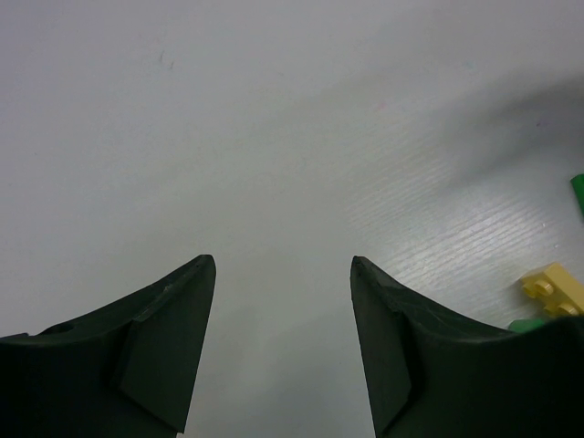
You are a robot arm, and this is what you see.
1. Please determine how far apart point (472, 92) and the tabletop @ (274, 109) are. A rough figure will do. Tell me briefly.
The actual distance between point (472, 92) and the tabletop @ (274, 109) is close to 150 millimetres.
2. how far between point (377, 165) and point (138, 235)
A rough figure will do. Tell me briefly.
Taking depth into account, point (377, 165) and point (138, 235) are 190 millimetres apart.
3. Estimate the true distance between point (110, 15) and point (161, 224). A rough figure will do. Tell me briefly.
The estimated distance from point (161, 224) to point (110, 15) is 241 millimetres.
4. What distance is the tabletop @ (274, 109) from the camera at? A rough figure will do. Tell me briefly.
Seen from the camera, the tabletop @ (274, 109) lies at a depth of 288 millimetres.
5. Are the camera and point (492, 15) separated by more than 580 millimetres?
no
